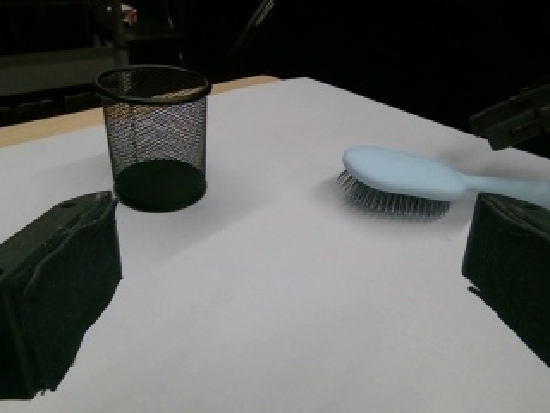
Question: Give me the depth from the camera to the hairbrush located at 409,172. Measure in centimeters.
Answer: Maybe 34.2 centimeters.

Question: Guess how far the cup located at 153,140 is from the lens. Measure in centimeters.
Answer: About 27.7 centimeters.

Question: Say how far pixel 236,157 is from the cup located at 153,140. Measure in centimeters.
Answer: Close to 14.2 centimeters.

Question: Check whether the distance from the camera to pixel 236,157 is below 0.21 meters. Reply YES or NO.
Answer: NO

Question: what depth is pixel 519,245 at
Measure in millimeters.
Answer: 81 millimeters from the camera.

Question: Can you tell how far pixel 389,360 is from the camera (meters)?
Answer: Roughly 0.225 meters from the viewpoint.

